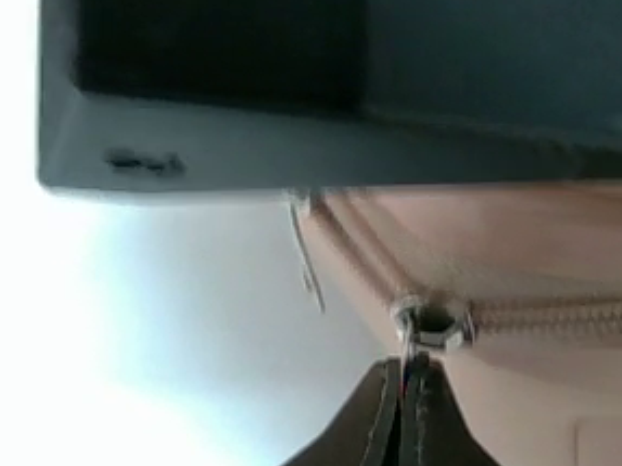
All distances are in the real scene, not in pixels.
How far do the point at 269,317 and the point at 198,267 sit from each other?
0.039 m

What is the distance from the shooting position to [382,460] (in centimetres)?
10.0

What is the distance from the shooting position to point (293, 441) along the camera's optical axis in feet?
0.824

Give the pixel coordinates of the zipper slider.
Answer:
(430, 324)

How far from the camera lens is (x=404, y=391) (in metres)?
0.128

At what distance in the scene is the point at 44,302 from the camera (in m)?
0.319

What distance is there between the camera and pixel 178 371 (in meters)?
0.282

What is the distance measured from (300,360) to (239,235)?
65 mm

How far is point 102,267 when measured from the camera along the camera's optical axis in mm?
324

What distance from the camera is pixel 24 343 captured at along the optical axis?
0.308 metres

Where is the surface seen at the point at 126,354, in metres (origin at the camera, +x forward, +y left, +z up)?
(0.292, 0.060, -0.040)

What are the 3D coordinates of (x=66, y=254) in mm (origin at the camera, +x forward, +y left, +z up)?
(334, 90, -9)

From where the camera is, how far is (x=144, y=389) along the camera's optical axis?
28.0 centimetres
